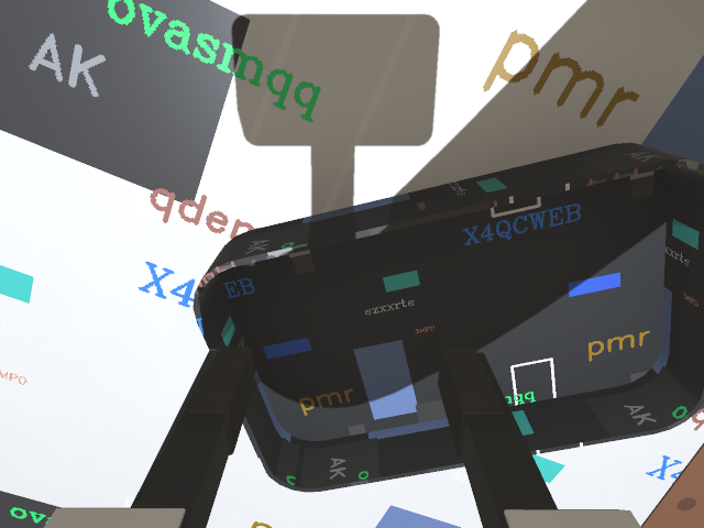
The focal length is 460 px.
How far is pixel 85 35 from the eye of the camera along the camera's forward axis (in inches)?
6.38

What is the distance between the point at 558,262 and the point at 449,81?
0.290 ft

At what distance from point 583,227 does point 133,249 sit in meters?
0.190

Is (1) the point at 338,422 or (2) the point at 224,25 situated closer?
(2) the point at 224,25

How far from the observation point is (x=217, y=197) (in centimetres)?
18.6

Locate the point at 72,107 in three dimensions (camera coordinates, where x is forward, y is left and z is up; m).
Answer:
(0.172, 0.106, 0.059)

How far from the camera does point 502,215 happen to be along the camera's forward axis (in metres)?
0.186

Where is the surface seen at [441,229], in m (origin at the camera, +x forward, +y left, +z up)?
(0.189, -0.037, 0.014)

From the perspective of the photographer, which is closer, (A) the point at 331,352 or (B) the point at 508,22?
(B) the point at 508,22

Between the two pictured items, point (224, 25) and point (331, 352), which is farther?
point (331, 352)

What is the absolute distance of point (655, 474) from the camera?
251mm

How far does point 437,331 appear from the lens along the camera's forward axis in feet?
0.687

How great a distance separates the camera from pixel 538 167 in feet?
0.569

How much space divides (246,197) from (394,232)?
0.062 m

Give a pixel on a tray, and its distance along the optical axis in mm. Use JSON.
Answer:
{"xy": [486, 281], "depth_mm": 198}

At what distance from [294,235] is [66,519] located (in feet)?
0.380

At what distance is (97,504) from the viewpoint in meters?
0.262

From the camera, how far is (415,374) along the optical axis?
0.219 metres
